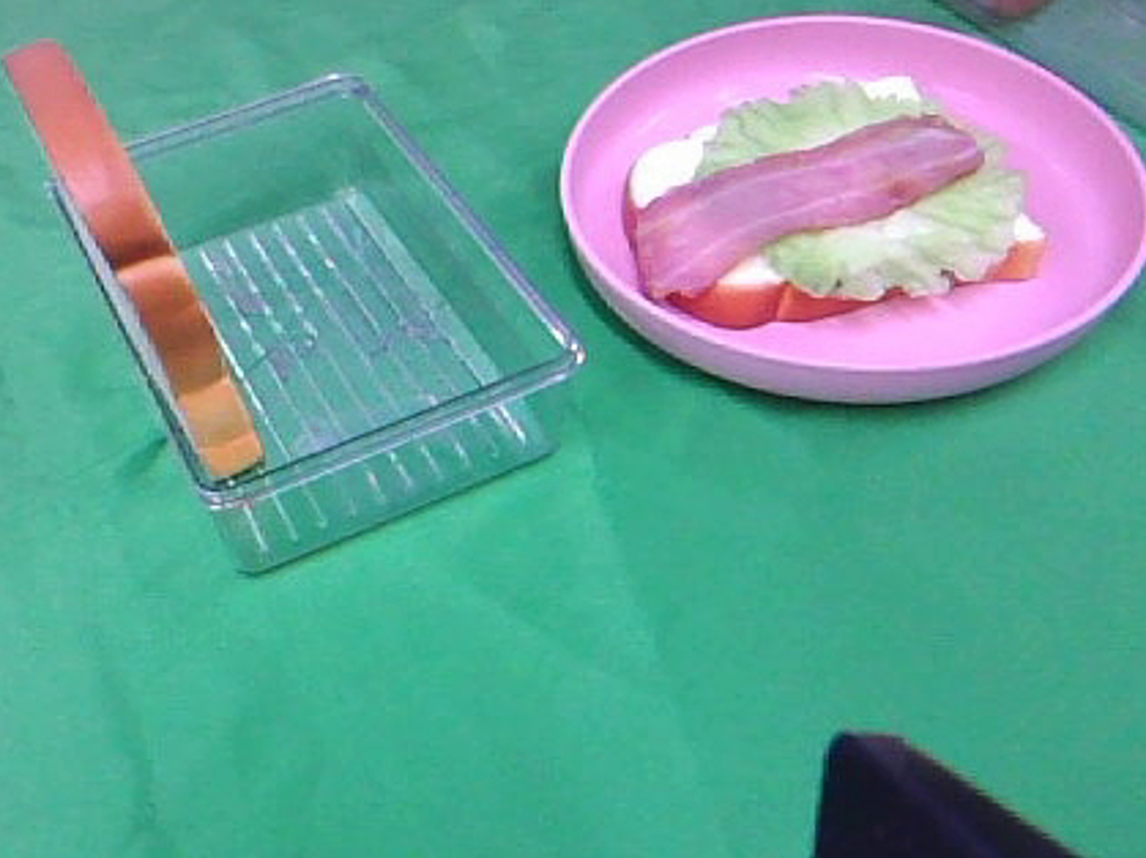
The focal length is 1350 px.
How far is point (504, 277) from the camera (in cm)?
46.2
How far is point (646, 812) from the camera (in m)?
0.38
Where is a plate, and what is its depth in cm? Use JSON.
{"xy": [893, 351], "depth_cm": 48.3}
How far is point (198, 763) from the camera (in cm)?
40.3
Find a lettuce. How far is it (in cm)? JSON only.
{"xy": [947, 239], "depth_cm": 48.8}
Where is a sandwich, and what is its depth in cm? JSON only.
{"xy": [838, 198], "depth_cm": 48.3}
